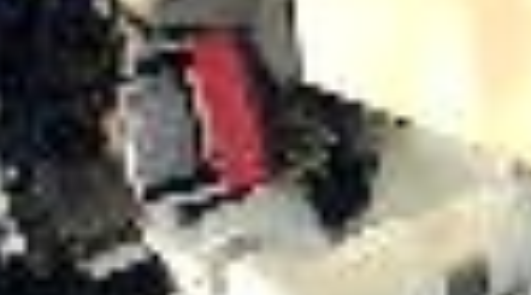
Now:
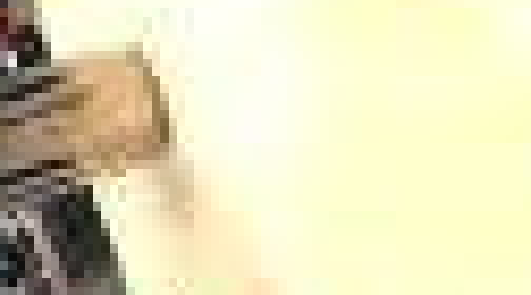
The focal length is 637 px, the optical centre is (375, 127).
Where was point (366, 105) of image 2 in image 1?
out of view
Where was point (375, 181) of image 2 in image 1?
out of view
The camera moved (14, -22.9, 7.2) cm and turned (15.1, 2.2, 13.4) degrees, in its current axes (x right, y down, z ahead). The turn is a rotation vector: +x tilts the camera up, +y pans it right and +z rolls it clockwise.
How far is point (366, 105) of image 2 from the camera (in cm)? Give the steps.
Match in image 1: out of view, so can't triangulate
Depth ≈ 27.8 cm
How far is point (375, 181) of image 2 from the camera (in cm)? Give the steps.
Match in image 1: out of view, so can't triangulate
Depth ≈ 28.9 cm
